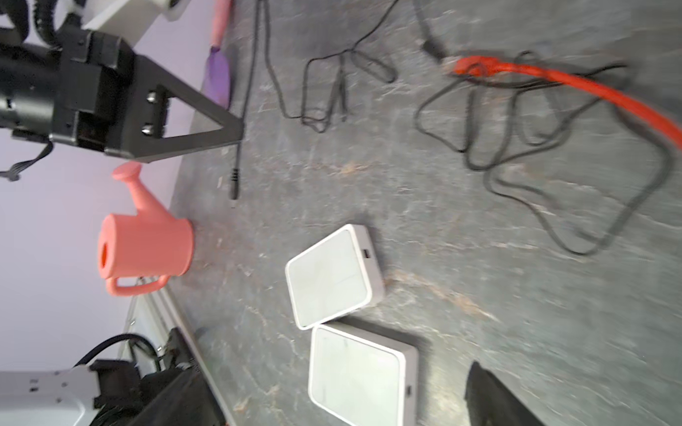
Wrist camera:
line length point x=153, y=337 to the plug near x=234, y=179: 364 millimetres
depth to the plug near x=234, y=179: 498 millimetres
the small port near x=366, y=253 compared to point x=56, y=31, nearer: Point x=56, y=31
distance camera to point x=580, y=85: 209 millimetres
